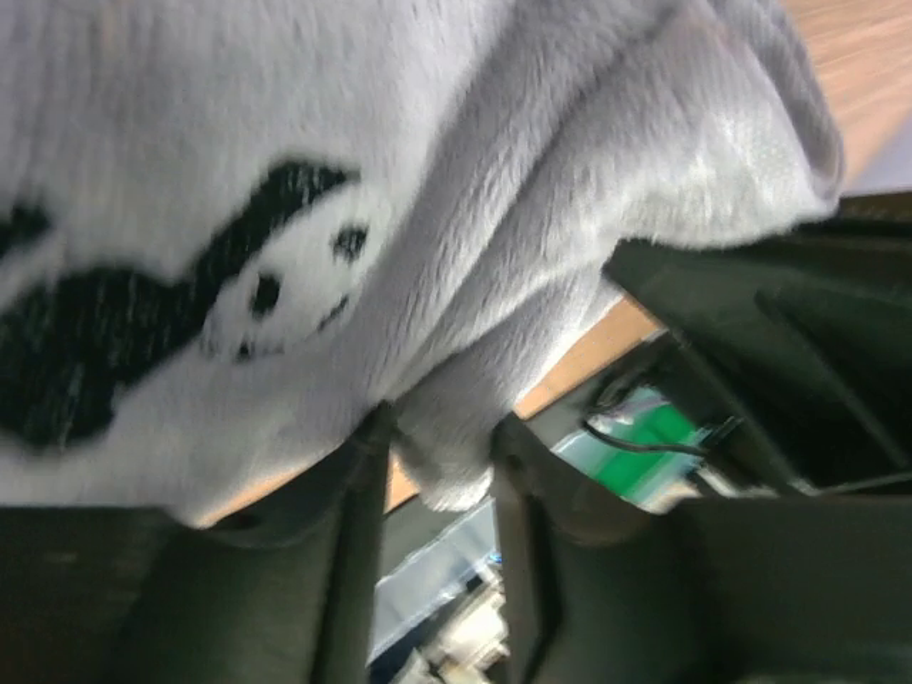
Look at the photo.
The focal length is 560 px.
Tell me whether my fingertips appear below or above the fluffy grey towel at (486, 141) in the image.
below
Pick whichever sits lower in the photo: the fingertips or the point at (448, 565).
the point at (448, 565)
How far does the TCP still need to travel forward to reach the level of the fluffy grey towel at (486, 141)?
13 mm
